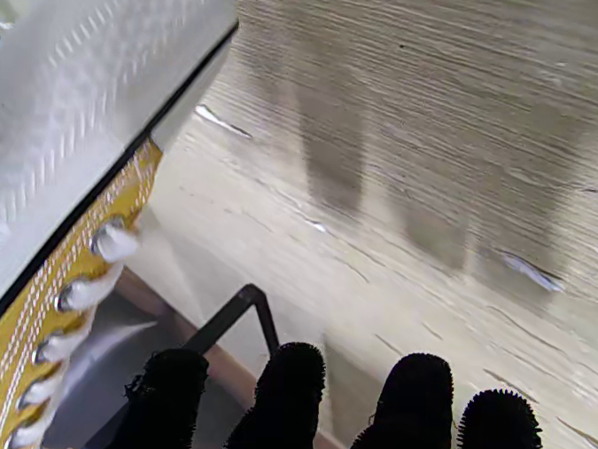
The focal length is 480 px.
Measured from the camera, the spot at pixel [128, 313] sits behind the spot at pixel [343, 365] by 23 centimeters.
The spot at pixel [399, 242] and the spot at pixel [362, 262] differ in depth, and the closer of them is the spot at pixel [399, 242].
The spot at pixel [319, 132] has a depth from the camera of 17 centimeters.
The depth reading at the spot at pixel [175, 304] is 55 centimeters.
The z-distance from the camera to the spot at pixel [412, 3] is 12 centimeters.
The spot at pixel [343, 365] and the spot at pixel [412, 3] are 24 centimeters apart.
